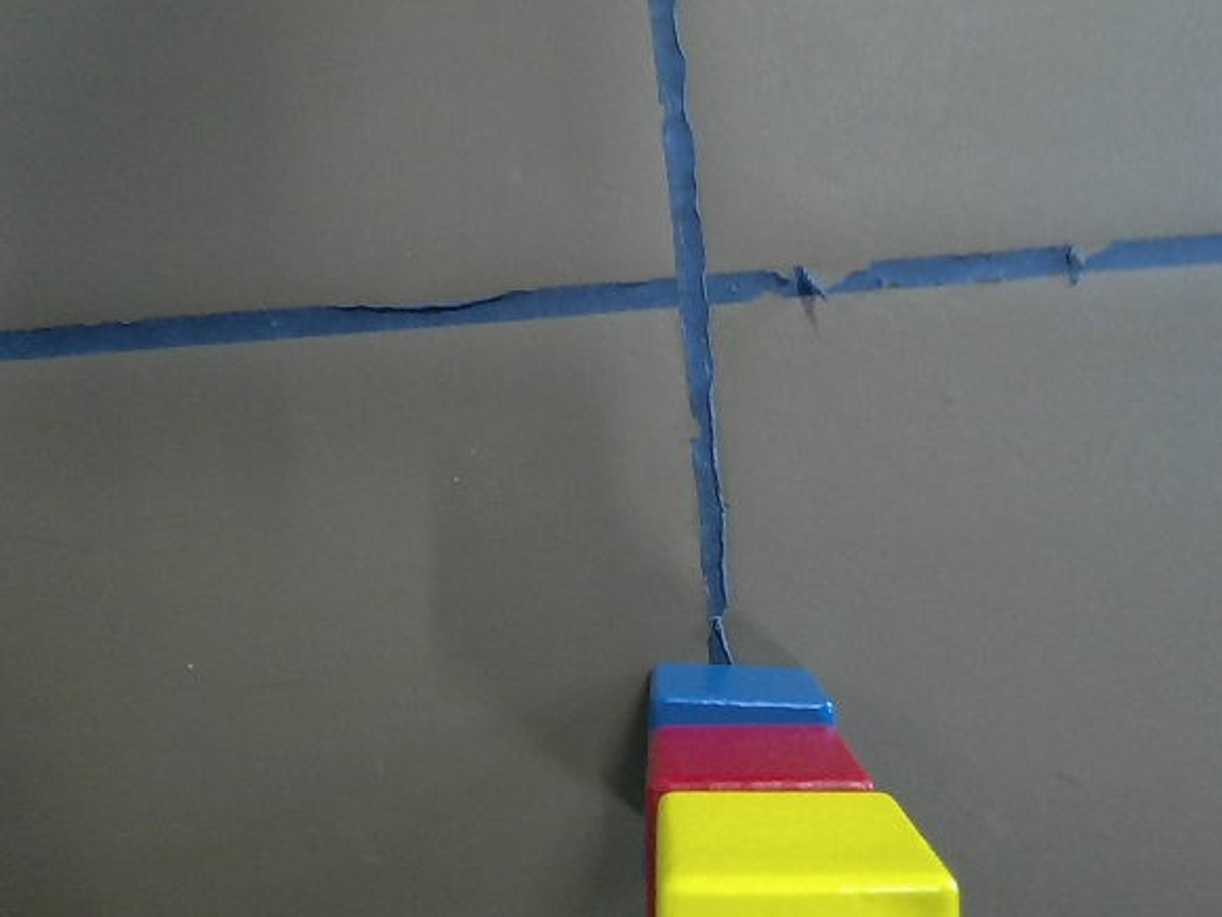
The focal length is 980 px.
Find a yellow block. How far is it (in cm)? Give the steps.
Position in the image: (741, 852)
Edges: (657, 853), (934, 853)
Apparent size = 934 - 657 = 277 px
Physical size ≈ 5.4 cm
Distance from the camera = focal length * physical size / apparent size = 980 * 5.4 / 277 = 19.1 cm
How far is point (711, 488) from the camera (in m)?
0.313
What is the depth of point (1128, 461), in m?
0.317
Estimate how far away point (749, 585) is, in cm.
31.2
